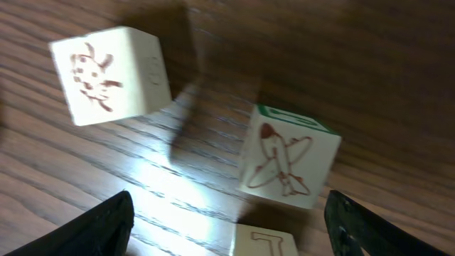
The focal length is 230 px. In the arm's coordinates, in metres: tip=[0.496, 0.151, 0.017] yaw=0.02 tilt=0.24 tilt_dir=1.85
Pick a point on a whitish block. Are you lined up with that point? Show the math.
Whitish block: at (109, 63)
Spot straight below the gripper: (228, 185)
Gap right in the picture ≈ -0.039 m
Gap up in the picture ≈ 0.058 m
Picture right, in the arm's axes = (cos(yaw), sin(yaw)) = (cos(0.02), sin(0.02)) = (1.000, 0.020)
Picture up, in the arm's axes = (-sin(yaw), cos(yaw)) = (-0.020, 1.000)
Move = gap right × picture right + gap up × picture up = -0.039 × (1.000, 0.020) + 0.058 × (-0.020, 1.000) = (-0.040, 0.057) m
Goal = tip + move = (0.496, 0.151) + (-0.040, 0.057) = (0.456, 0.208) m
Distance to move = √((-0.040)² + 0.057²) = 0.070 m
Lined up (within 0.02 m)? 0.070 ≥ 0.02, so no
